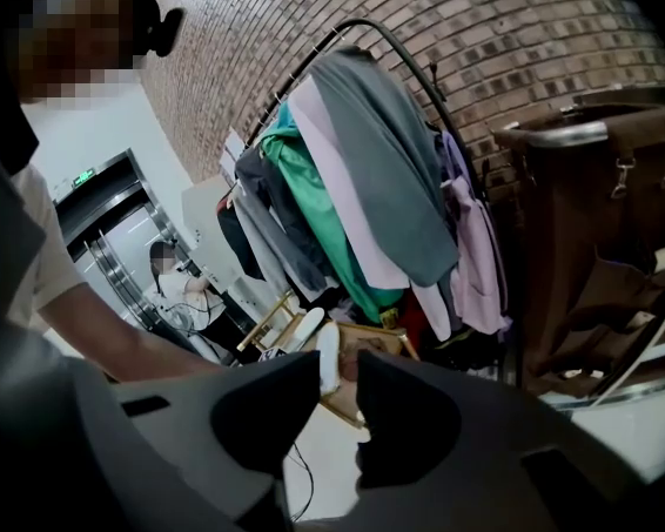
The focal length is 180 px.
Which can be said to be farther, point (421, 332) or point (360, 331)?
point (421, 332)

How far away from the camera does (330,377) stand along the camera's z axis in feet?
1.630

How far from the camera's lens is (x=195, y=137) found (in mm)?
1273

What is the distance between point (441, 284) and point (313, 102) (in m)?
0.590

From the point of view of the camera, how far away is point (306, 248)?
62.0cm

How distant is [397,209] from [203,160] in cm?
208.2

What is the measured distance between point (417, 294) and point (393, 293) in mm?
85

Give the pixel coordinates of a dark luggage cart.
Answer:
[599,221]

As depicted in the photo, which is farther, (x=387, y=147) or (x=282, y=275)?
(x=282, y=275)

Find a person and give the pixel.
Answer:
(181, 280)

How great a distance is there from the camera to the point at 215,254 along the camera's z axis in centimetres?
135.8

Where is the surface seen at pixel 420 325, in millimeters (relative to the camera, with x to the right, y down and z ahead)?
(395, 275, 736)

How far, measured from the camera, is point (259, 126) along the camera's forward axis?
59.8 cm

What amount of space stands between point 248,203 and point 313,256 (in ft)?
1.214

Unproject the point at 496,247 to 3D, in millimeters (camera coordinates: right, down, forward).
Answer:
(414, -45, 350)

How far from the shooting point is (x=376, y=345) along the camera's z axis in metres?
0.479

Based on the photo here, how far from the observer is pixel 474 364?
2.016 feet

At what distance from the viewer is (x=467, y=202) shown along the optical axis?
12.07 inches

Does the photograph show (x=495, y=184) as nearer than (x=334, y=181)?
No
